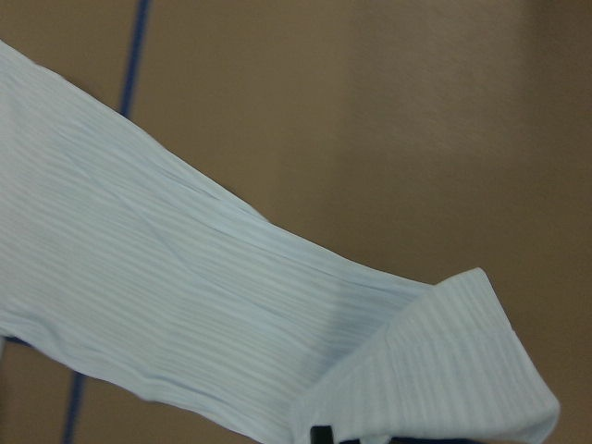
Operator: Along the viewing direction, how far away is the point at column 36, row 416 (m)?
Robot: Its depth is about 0.266 m.
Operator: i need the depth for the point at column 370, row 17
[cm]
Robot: I'd say 25.4 cm.
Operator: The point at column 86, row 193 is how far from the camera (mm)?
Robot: Around 277 mm.
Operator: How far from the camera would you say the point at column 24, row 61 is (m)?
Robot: 0.298 m or so.
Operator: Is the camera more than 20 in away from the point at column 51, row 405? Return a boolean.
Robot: False
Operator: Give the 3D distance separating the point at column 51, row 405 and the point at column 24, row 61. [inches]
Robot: Approximately 9.1 in.
